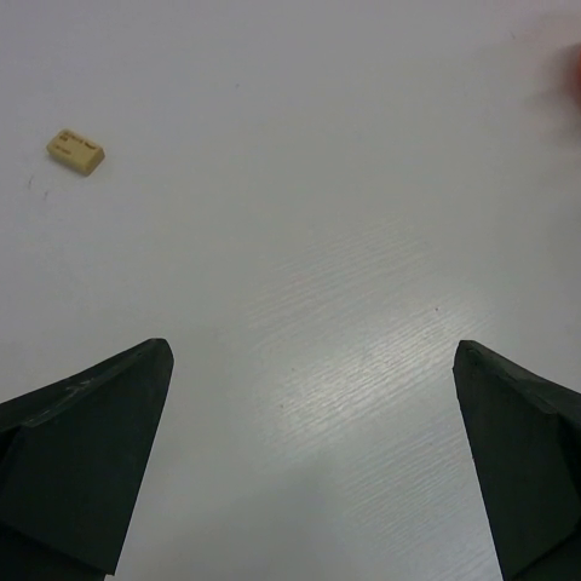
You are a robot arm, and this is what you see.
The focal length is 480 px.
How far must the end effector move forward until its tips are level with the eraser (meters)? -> 0.22
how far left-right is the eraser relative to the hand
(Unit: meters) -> left: 0.18
